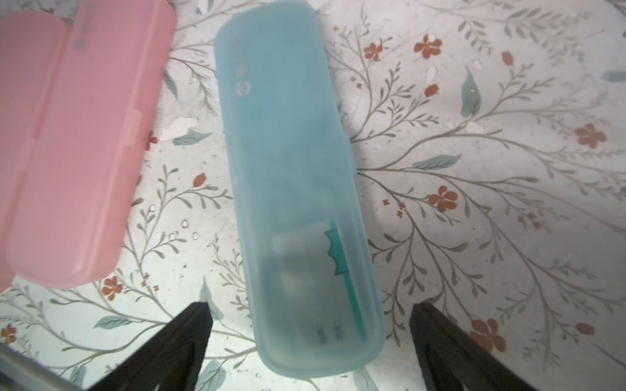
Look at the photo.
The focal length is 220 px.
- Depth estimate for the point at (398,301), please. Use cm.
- 13.3 centimetres
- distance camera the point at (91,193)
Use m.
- 0.154 metres
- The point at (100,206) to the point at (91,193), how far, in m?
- 0.012 metres
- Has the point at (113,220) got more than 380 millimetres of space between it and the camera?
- nope
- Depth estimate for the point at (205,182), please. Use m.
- 0.162 metres
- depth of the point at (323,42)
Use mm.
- 163 millimetres
